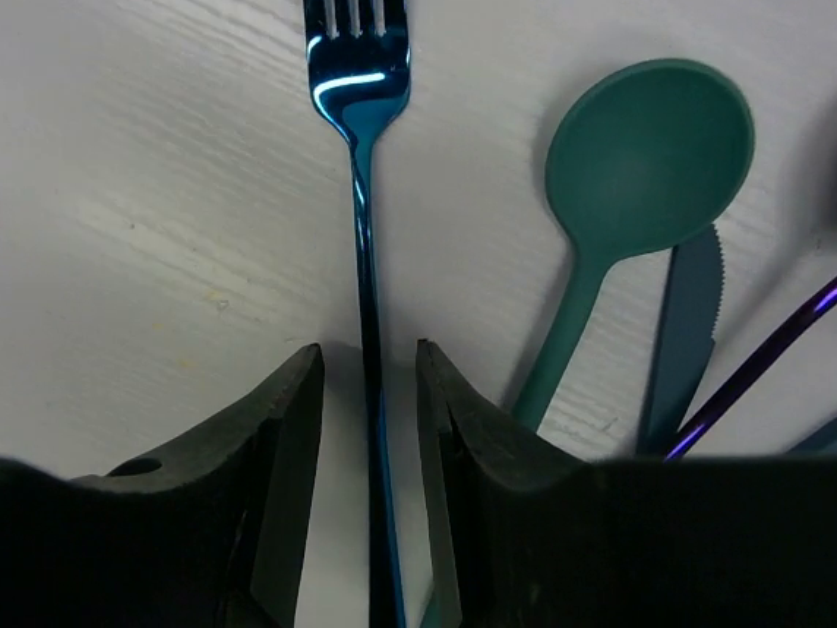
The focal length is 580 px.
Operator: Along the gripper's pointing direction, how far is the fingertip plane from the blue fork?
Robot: approximately 4.3 centimetres
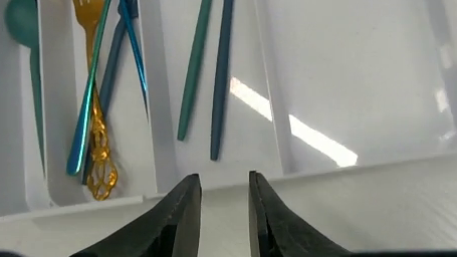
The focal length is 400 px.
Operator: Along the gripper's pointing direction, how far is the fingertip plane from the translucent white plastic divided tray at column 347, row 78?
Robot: approximately 10.4 centimetres
